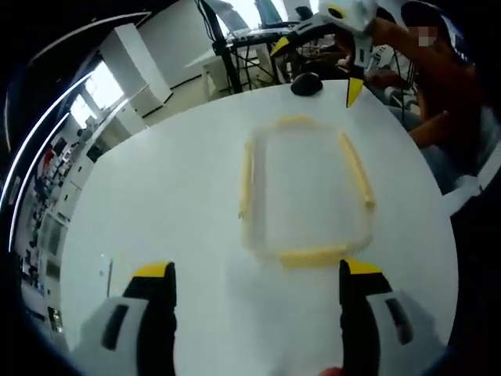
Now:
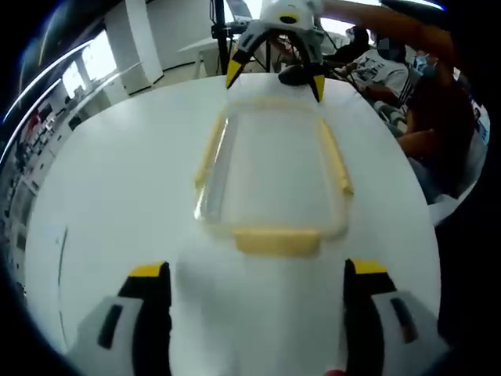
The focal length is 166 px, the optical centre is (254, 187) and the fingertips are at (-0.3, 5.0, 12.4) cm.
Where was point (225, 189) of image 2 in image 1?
[265, 217]
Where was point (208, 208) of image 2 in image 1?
[254, 237]
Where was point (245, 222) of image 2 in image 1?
[285, 244]
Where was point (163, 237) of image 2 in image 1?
[215, 266]
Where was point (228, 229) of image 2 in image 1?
[273, 253]
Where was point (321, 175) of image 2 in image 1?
[346, 191]
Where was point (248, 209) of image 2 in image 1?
[287, 232]
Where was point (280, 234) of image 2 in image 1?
[316, 252]
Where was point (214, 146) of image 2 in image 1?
[249, 175]
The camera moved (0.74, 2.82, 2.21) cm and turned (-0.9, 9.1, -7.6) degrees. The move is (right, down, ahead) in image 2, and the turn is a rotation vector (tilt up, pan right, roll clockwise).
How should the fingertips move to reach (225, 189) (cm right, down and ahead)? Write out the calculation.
In image 1: (265, 217)
Lens distortion: small
With the camera's turn undone = (265, 217) rotated by (0.9, -9.1, 7.6) degrees = (235, 214)
Shift in y = 214 - 189 = 25 px
Pixels from centre = 214 - 187 = 27 px
Depth = (focal length * move down - pixels from centre * move ahead) / shift = (166 * 2.82 - 27 * 2.21) / 25 = (468.12 - 59.67) / 25 = 408.45 / 25 = 16.3 cm
Right of the camera = (x - centre x) * depth / focal length = (225 - 254) * 16.3 / 166 = -2.8 cm
Down from the camera = (y - centre y) * depth / focal length = (189 - 187) * 16.3 / 166 = 0.2 cm
From the fingertips = (right, down, depth) - fingertips = (-2.8, 0.2, 16.3) - (-0.3, 5.0, 12.4) = (-2.5, -4.8, 3.9) cm
Between the fingers? no
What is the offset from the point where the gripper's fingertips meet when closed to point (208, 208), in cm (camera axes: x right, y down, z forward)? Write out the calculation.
In image 1: (254, 237)
Lens distortion: small
With the camera's turn undone = (254, 237) rotated by (0.9, -9.1, 7.6) degrees = (221, 233)
Shift in y = 233 - 208 = 25 px
Pixels from centre = 233 - 187 = 46 px
Depth = (focal length * move down - pixels from centre * move ahead) / shift = (166 * 2.82 - 46 * 2.21) / 25 = (468.12 - 101.66) / 25 = 366.46 / 25 = 14.7 cm
Right of the camera = (x - centre x) * depth / focal length = (208 - 254) * 14.7 / 166 = -4.1 cm
Down from the camera = (y - centre y) * depth / focal length = (208 - 187) * 14.7 / 166 = 1.9 cm
From the fingertips = (right, down, depth) - fingertips = (-4.1, 1.9, 14.7) - (-0.3, 5.0, 12.4) = (-3.8, -3.1, 2.3) cm
Between the fingers? no
